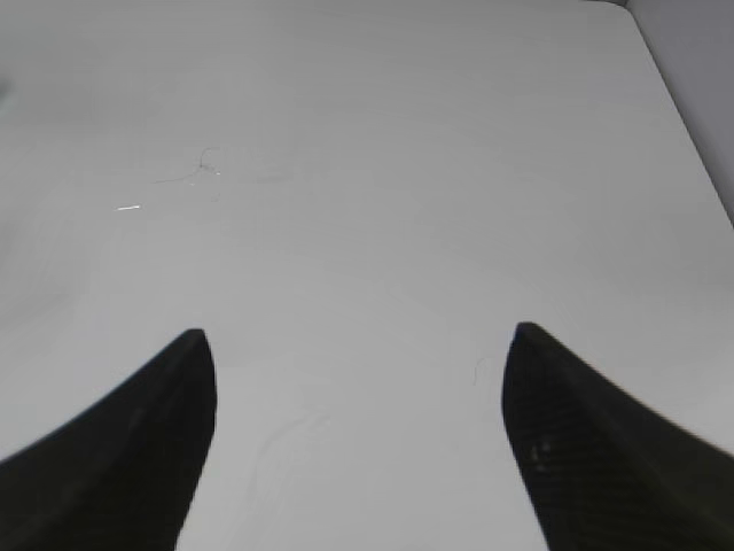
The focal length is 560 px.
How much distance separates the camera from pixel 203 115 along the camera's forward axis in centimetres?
48.5

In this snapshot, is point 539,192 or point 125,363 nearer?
point 125,363

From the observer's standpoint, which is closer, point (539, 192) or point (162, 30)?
point (539, 192)

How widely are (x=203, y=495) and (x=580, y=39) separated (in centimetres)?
53.2

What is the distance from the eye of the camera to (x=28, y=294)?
371 millimetres

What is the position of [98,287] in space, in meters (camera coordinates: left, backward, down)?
(0.180, -0.376, 0.022)

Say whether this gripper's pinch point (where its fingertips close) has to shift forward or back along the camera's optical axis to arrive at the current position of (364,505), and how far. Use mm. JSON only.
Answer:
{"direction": "forward", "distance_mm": 178}

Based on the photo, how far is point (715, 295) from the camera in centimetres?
38.7

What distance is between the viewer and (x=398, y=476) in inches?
12.13

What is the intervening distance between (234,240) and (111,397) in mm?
320

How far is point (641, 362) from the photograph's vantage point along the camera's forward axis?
0.355 m

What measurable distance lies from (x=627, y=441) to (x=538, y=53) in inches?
21.37

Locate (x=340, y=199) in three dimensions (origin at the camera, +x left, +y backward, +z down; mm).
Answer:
(23, -431, -42)

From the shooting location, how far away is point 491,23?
587 mm

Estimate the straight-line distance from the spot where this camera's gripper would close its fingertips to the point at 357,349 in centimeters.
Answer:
23.5

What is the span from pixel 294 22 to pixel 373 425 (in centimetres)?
42.9

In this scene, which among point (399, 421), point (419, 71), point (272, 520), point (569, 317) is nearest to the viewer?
point (272, 520)

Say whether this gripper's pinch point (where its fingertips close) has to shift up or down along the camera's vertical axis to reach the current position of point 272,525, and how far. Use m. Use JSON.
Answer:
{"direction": "down", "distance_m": 0.114}

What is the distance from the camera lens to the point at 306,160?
45.6 centimetres

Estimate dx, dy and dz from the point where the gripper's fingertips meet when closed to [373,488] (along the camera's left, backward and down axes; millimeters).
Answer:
(-3, -183, 100)

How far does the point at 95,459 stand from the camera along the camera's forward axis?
73mm

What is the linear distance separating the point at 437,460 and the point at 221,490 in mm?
117

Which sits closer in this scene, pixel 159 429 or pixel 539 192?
pixel 159 429

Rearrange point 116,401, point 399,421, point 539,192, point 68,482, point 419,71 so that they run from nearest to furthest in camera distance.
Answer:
1. point 68,482
2. point 116,401
3. point 399,421
4. point 539,192
5. point 419,71

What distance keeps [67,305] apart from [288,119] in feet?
0.748

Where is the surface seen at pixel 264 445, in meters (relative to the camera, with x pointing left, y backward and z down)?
(0.059, -0.316, 0.107)

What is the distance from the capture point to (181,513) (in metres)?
0.102
